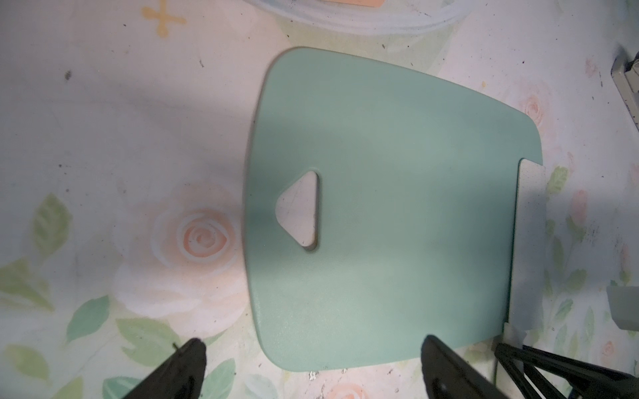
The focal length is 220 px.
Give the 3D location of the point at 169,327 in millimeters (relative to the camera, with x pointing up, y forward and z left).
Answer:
(-71, 143, 92)

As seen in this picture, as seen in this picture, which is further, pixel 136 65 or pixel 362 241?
pixel 362 241

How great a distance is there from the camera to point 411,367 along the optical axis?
0.210m

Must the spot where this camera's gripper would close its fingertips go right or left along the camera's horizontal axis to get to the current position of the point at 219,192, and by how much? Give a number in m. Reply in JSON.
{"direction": "left", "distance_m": 0.064}

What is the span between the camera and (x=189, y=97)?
0.471 feet

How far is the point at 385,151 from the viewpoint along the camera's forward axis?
19.4 cm

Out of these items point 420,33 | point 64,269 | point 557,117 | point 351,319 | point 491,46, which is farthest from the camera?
point 557,117

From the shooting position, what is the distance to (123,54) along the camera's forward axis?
13.2 cm

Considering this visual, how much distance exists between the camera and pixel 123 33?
13.1 centimetres

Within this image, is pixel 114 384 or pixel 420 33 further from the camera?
pixel 420 33

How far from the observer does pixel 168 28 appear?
0.139 meters

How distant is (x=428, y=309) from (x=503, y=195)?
14.8cm

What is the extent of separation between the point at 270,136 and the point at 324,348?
0.521 feet

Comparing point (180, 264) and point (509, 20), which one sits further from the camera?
point (509, 20)

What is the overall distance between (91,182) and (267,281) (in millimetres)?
118

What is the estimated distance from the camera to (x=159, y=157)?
13.9 cm

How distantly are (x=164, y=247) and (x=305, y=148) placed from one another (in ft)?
0.369

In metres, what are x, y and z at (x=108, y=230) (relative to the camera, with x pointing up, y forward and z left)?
(-0.012, 0.131, 0.121)

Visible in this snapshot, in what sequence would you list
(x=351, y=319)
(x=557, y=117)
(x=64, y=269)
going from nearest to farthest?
(x=64, y=269) < (x=351, y=319) < (x=557, y=117)

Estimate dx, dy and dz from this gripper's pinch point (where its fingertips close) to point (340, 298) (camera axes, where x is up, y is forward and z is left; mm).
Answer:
(-18, 86, -21)

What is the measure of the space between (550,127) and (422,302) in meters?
0.270

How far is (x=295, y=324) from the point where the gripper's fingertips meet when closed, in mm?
81

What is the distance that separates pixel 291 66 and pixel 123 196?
0.136 meters

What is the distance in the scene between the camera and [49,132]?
0.122 m

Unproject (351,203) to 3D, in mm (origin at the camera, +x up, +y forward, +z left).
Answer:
(3, 183, -31)

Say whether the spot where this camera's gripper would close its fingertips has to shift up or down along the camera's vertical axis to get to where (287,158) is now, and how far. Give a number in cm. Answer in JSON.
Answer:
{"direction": "up", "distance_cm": 8.5}

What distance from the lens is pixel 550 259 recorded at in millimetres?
283
